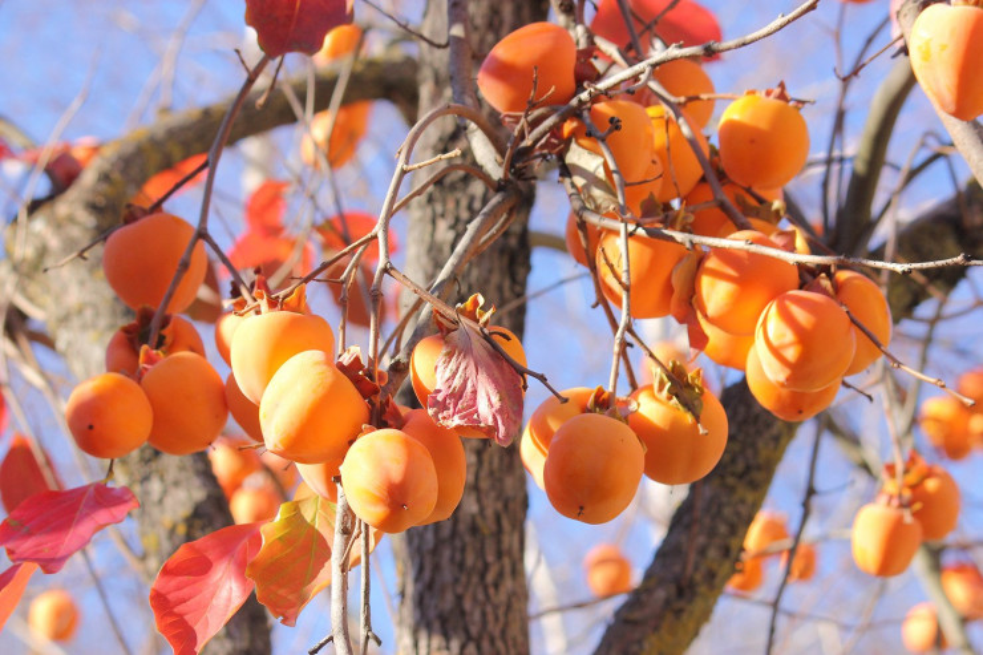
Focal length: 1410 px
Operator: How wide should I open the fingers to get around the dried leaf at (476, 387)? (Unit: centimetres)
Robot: The dried leaf at (476, 387) has a width of 5.1 centimeters.
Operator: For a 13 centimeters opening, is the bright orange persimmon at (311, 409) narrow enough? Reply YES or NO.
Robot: YES.
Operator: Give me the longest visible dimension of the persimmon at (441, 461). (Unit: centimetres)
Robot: The length of the persimmon at (441, 461) is about 5.8 centimeters.
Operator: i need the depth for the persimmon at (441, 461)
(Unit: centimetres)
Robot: From the viewpoint of this photo, the persimmon at (441, 461) is 77.5 centimeters away.
